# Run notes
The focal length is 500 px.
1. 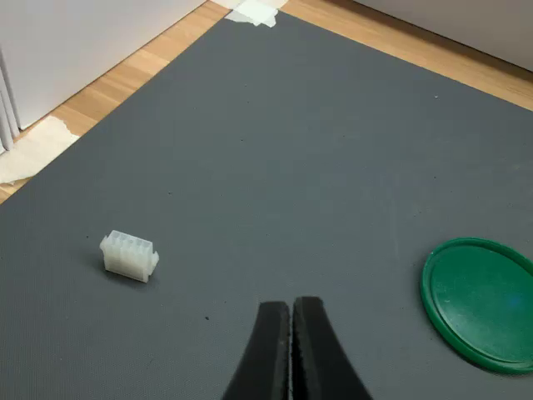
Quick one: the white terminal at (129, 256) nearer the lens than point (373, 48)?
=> Yes
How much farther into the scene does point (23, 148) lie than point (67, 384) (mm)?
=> It's 97 mm deeper.
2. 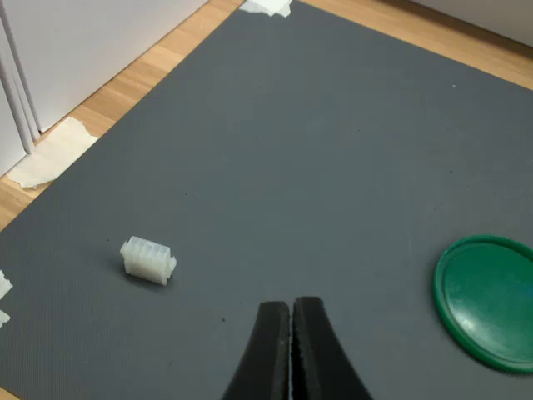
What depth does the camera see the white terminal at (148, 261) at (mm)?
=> About 275 mm.
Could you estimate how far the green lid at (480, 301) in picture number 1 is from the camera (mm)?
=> It's 300 mm away.
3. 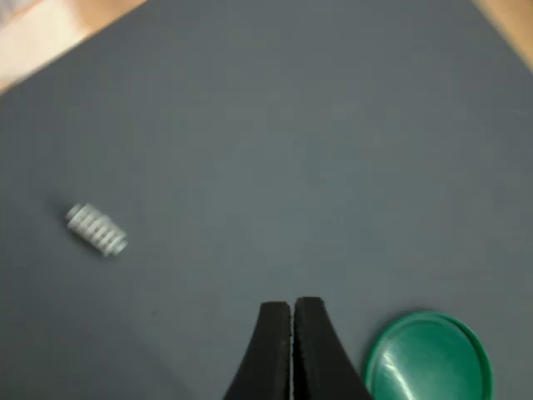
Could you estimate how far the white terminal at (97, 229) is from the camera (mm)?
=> 250 mm.
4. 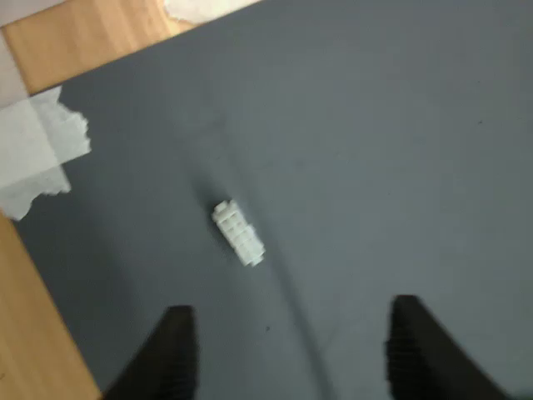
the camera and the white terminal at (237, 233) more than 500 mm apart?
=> No
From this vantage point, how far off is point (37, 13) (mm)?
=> Around 214 mm.
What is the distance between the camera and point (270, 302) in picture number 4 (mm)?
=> Depth: 242 mm.
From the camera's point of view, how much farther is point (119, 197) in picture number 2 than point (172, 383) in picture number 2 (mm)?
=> Point (119, 197) in picture number 2 sits 65 mm further back.
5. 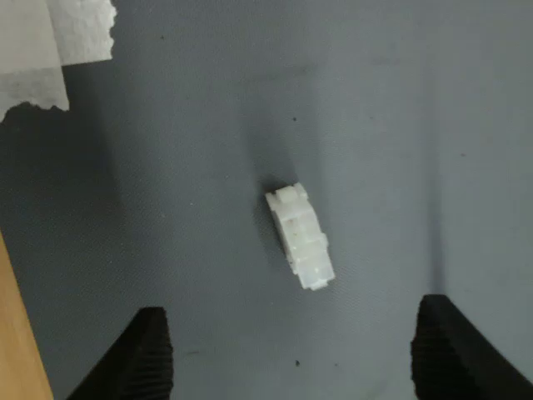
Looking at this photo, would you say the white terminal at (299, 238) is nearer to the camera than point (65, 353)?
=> Yes
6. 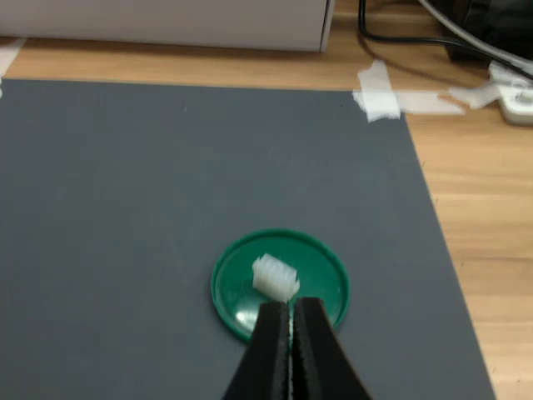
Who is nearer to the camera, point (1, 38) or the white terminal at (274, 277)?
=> The white terminal at (274, 277) is nearer the lens.
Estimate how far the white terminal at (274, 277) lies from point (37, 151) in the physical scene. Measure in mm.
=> I'd say 227 mm.
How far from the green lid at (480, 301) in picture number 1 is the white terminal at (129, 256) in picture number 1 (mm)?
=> Estimated: 203 mm.
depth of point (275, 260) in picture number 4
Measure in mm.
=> I'd estimate 240 mm.
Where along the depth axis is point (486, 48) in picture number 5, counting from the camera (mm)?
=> Point (486, 48) in picture number 5 sits about 153 mm away.
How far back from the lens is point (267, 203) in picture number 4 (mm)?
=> Approximately 236 mm.
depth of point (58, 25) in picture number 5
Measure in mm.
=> It's roughly 137 mm from the lens.
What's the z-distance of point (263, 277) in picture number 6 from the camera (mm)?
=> Approximately 310 mm.
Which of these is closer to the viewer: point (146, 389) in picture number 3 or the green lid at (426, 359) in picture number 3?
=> The closer one is point (146, 389) in picture number 3.
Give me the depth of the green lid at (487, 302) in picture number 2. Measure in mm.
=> Roughly 303 mm from the viewpoint.
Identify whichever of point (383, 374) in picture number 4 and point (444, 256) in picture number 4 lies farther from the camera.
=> Point (444, 256) in picture number 4 is deeper.
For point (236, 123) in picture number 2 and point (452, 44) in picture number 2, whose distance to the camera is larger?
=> That would be point (452, 44) in picture number 2.
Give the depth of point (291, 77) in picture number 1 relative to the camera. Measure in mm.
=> That's 421 mm.
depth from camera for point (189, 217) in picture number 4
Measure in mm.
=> The camera is 232 mm from point (189, 217) in picture number 4.
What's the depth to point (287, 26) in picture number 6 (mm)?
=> It's 494 mm away.
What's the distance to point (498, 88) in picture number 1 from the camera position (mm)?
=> It's roughly 454 mm from the lens.
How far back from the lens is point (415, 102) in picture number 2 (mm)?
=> It's 408 mm away.
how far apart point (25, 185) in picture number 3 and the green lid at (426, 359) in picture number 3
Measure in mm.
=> The distance is about 249 mm.
